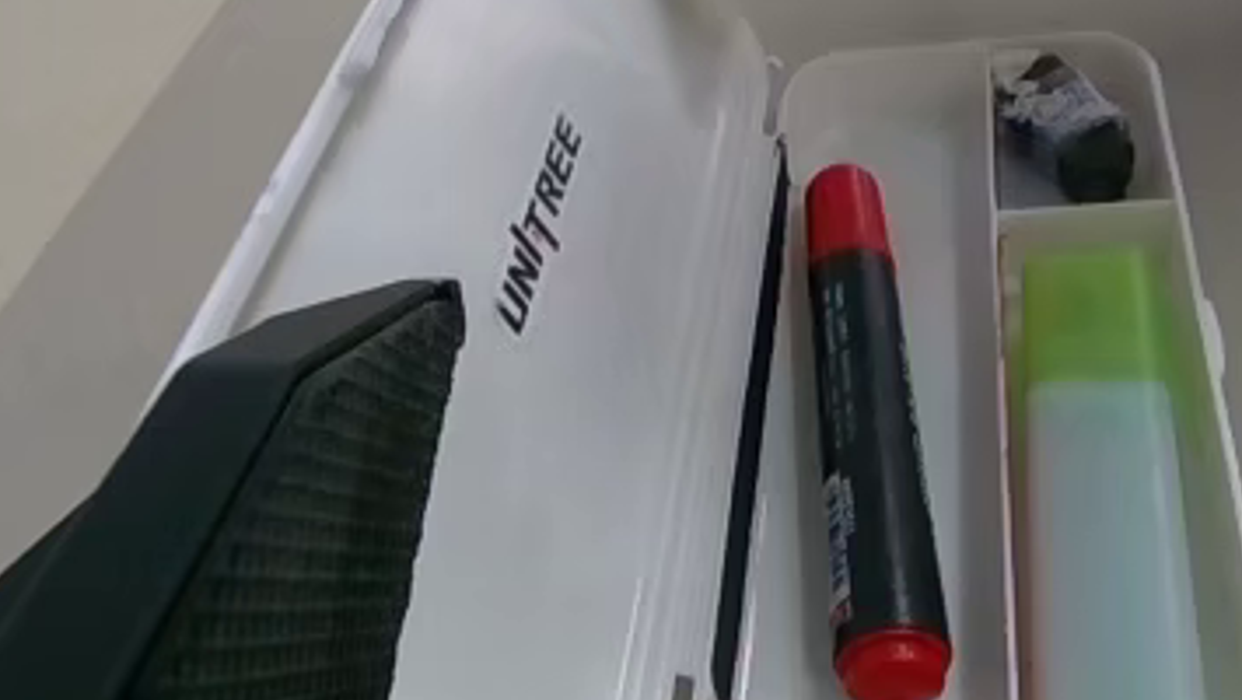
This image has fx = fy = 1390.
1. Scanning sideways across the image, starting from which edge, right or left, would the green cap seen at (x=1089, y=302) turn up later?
left
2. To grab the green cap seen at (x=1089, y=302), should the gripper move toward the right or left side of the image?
right
